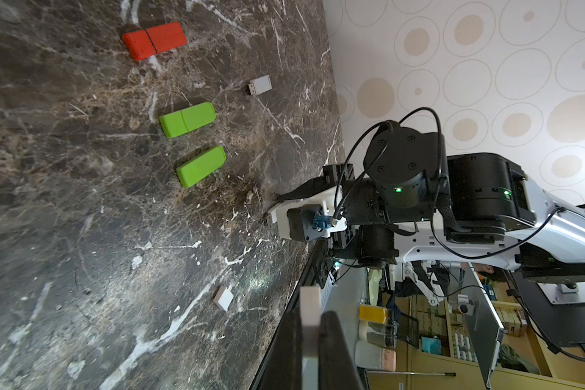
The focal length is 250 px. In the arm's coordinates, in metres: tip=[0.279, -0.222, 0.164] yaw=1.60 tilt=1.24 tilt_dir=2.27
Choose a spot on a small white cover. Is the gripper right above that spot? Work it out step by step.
Small white cover: pixel (311, 303)
Going straight down, the gripper lands at: (79, 286)
Gap right in the picture ≈ -0.002 m
Gap up in the picture ≈ 0.008 m (measured parallel to the ground, though from here the point appears below the landing spot)
Picture right, in the arm's axes = (cos(yaw), sin(yaw)) = (cos(1.60), sin(1.60)) = (-0.029, 1.000)
Picture up, in the arm's axes = (-sin(yaw), cos(yaw)) = (-1.000, -0.029)
Move = gap right * picture right + gap up * picture up = -0.002 * (-0.029, 1.000) + 0.008 * (-1.000, -0.029) = (-0.008, -0.002) m
Target = tip + move = (0.279, -0.222) + (-0.008, -0.002) = (0.271, -0.224) m
Distance to move = sqrt((-0.008)^2 + (-0.002)^2) = 0.008 m
Lined up (within 0.02 m)? 0.008 < 0.02, so yes
